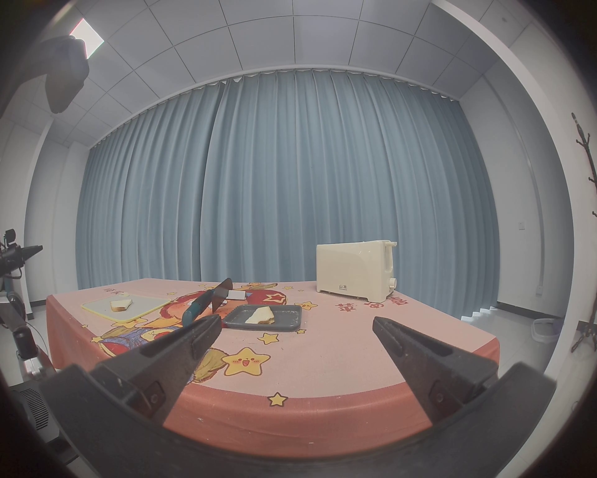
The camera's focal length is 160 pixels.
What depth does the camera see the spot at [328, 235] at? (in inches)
46.7in
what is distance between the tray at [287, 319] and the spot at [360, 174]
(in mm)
1249mm
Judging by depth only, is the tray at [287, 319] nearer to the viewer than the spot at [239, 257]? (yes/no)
yes
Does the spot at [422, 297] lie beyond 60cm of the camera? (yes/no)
yes
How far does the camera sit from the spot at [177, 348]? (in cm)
5.5cm
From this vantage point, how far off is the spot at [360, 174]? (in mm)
1223mm
